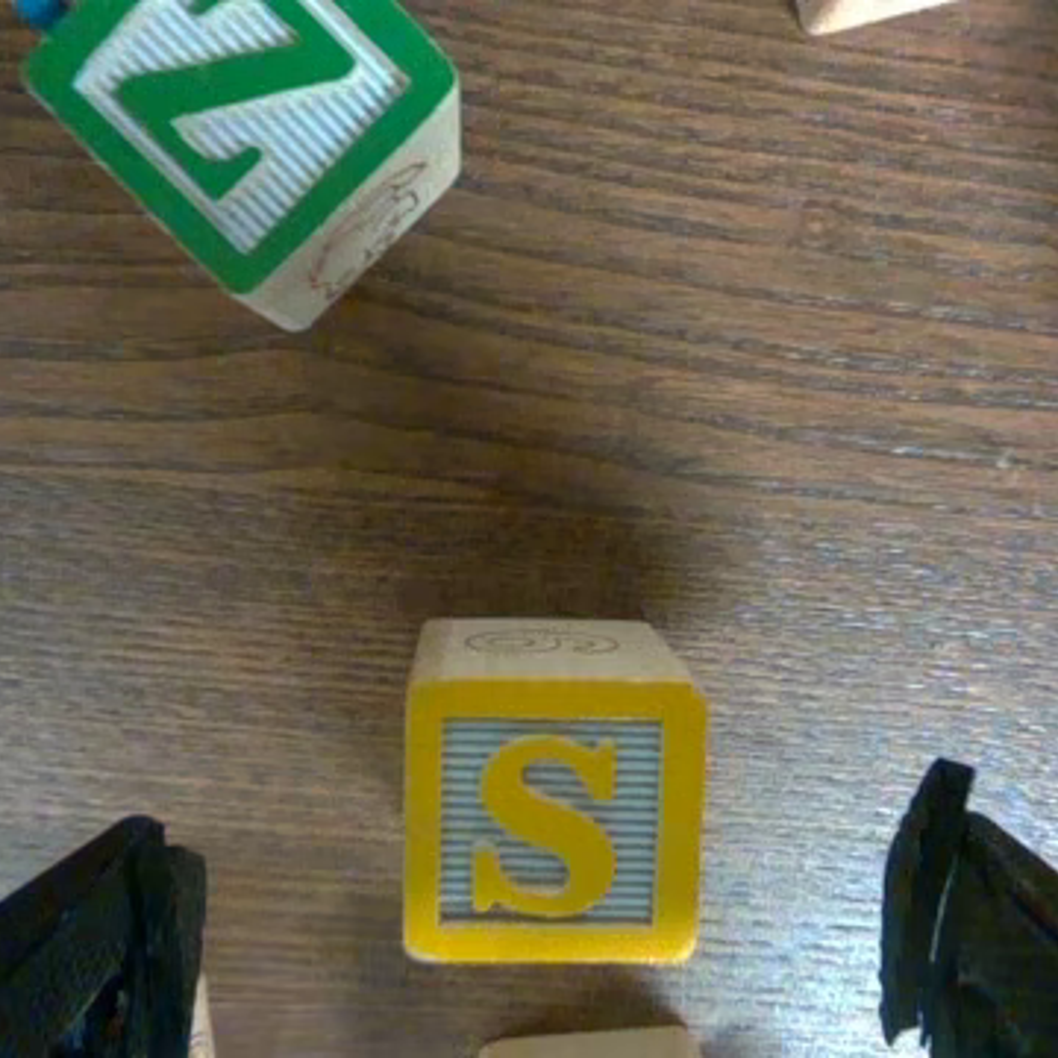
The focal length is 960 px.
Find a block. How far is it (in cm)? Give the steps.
Pixel: (553, 703)
Edges: (405, 789), (702, 794)
Span in the image = √((702 - 405)² + (794 - 789)²) = 297 px
True span ≈ 2.9 cm
Depth = focal length × true span / span in the image = 960 × 2.9 / 297 = 9.4 cm
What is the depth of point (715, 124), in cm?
12.2
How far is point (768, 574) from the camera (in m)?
0.127
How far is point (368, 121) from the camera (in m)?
0.089
